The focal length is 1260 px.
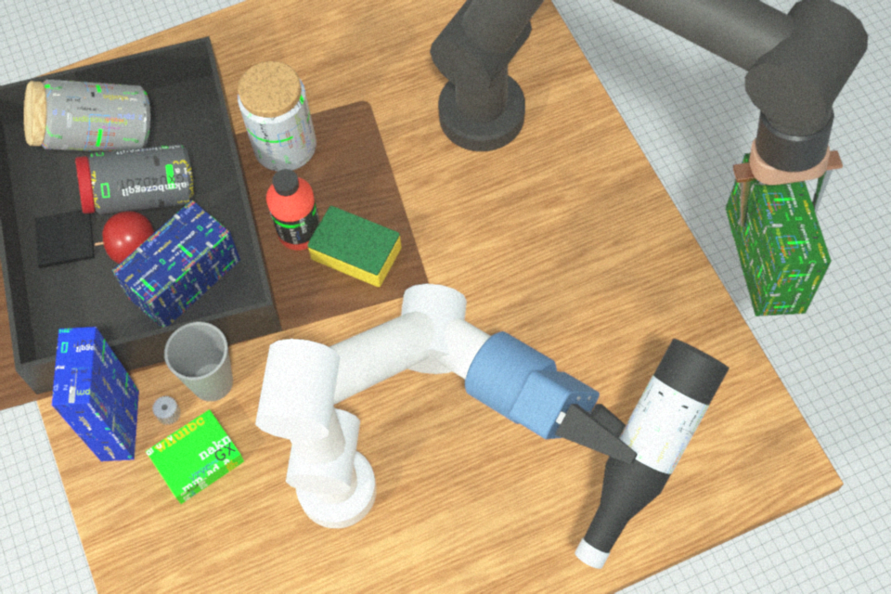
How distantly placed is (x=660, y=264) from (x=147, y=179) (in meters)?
0.632

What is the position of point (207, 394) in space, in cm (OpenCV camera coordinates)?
(-27.6, 11.4, 146.6)

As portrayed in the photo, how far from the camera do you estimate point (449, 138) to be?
1.636 metres

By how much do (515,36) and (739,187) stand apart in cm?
32.1

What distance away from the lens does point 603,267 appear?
1555 mm

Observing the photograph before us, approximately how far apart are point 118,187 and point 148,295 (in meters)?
0.144

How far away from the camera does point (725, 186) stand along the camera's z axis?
95.40 inches

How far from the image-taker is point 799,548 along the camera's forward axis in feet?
6.943

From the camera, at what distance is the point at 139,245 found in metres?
1.526

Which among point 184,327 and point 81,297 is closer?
point 184,327

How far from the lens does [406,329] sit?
126.3 cm

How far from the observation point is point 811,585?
2089mm

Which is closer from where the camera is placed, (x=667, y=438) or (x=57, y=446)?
(x=667, y=438)

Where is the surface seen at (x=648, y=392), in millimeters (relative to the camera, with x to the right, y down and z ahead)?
(193, 91, 1204)

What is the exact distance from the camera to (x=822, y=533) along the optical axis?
6.974ft

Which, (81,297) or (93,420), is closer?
(93,420)

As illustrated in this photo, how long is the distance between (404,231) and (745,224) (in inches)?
16.50
